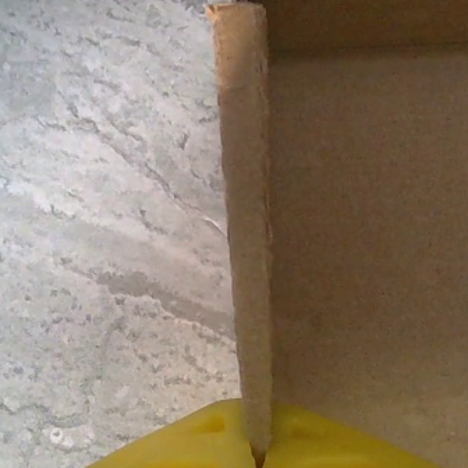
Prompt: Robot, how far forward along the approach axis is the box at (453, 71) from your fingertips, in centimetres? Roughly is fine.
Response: 5 cm.

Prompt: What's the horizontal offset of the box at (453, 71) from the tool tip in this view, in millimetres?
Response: 41 mm to the right.

